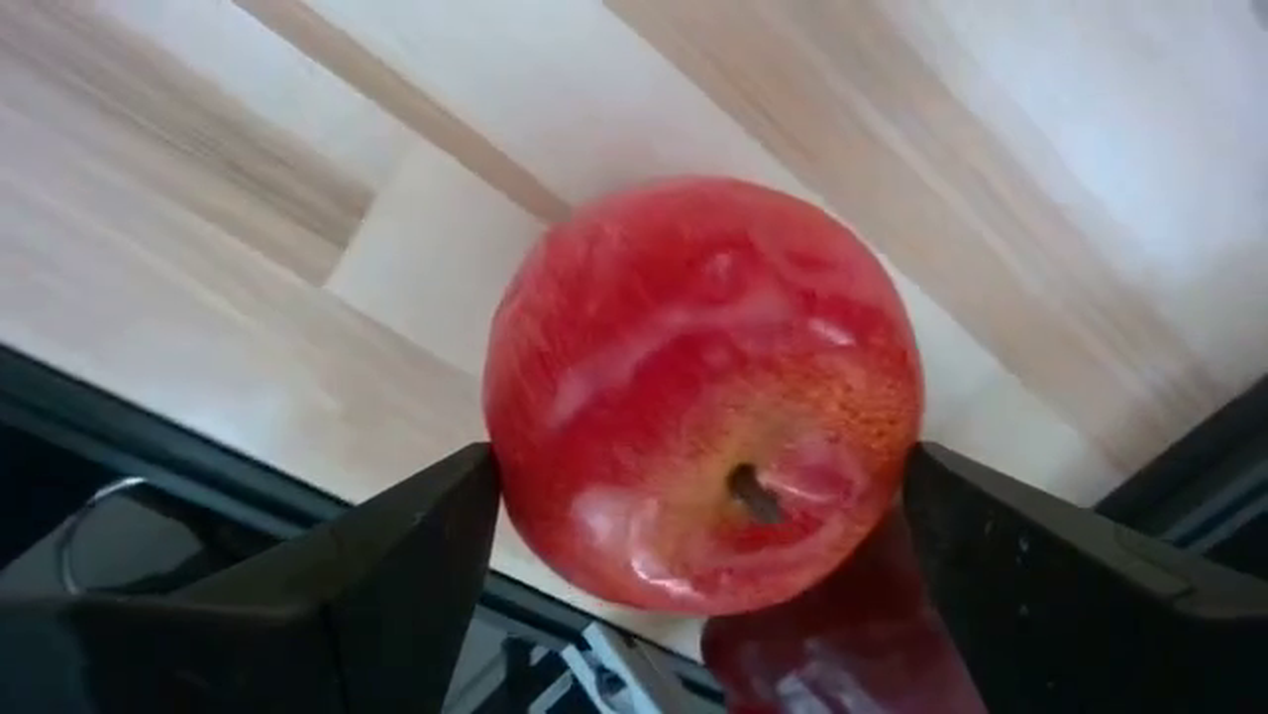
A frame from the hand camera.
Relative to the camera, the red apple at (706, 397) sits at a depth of 9cm.
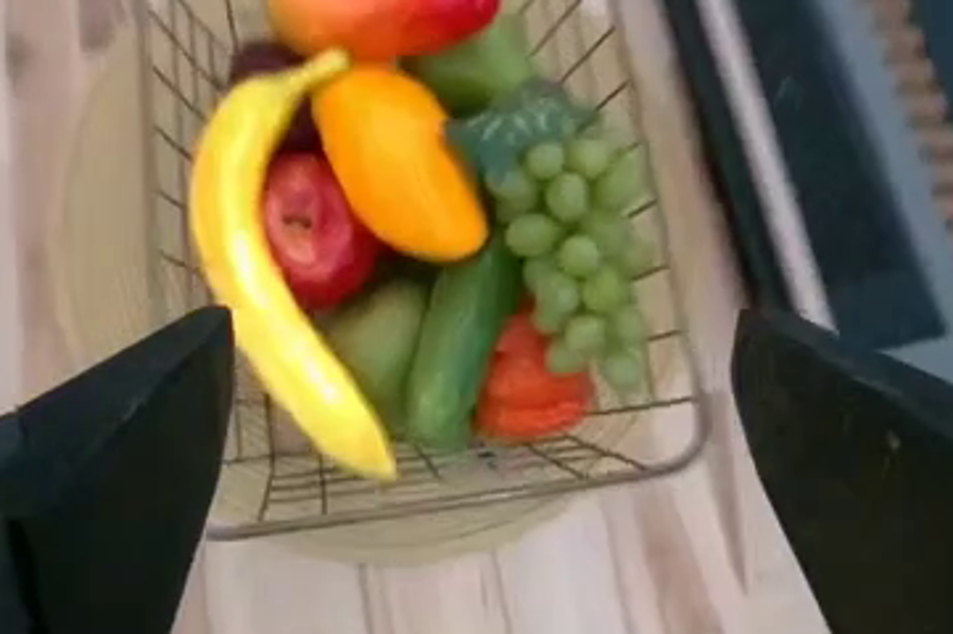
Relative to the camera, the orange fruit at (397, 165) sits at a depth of 36cm.
